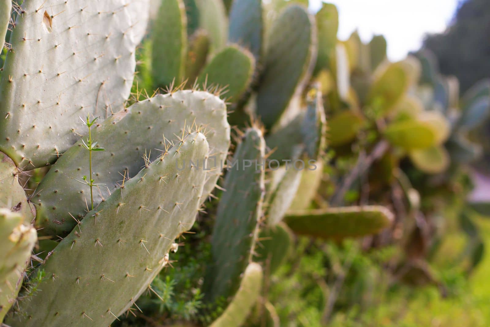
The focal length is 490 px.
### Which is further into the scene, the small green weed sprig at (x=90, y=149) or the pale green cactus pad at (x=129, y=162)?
pale green cactus pad

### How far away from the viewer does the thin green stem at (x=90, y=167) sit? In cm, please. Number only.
66.4

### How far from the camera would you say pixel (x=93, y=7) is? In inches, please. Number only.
30.4

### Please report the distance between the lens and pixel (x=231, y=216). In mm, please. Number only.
919

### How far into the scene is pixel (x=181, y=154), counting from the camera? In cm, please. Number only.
67.0

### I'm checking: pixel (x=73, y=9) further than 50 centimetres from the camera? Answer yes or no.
yes

